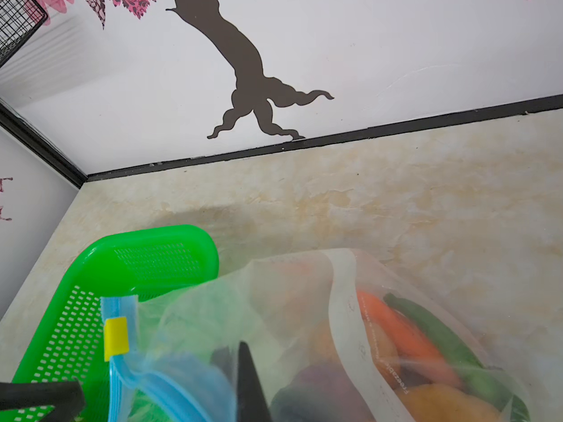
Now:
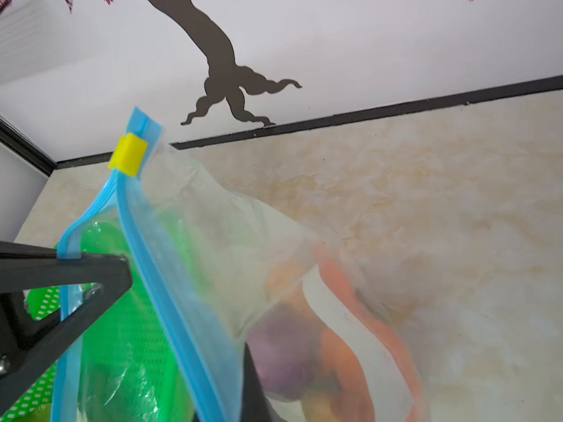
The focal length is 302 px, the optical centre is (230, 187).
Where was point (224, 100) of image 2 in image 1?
[251, 113]
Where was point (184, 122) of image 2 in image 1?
[210, 135]
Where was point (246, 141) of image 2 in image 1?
[273, 155]
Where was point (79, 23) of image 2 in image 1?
[111, 39]
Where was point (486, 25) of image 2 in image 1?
[547, 26]
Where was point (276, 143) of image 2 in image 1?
[305, 157]
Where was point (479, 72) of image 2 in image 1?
[539, 78]
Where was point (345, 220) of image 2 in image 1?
[383, 240]
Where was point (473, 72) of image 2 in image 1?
[530, 79]
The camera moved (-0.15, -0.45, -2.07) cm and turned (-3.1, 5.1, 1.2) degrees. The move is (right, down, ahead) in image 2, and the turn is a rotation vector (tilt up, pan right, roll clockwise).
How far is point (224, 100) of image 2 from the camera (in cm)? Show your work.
Same point in image 1: (251, 113)
Lens distortion: small
With the camera's turn undone = (251, 113) rotated by (3.1, -5.1, -1.2) degrees = (222, 95)
Shift in y = 95 - 100 = -5 px, too small to triangulate
Estimated depth: about 56.4 cm
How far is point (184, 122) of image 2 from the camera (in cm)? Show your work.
Same point in image 1: (210, 135)
Lens distortion: small
With the camera's turn undone = (210, 135) rotated by (3.1, -5.1, -1.2) degrees = (181, 118)
Shift in y = 118 - 122 = -4 px, too small to triangulate
Estimated depth: about 62.4 cm
